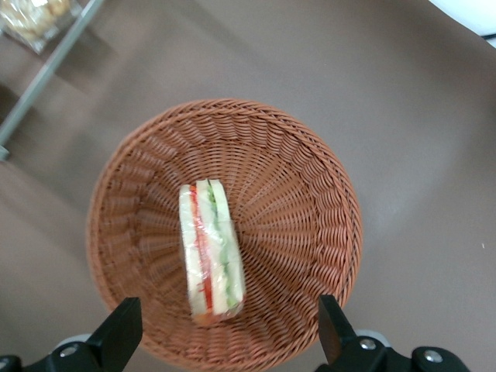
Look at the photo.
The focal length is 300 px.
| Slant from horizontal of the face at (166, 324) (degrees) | 59 |
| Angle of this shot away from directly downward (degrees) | 2 |
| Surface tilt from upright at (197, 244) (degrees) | 57 |
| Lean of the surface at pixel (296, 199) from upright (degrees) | 83 |
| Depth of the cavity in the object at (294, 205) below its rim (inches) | 1.8 |
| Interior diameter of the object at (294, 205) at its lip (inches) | 10.8 |
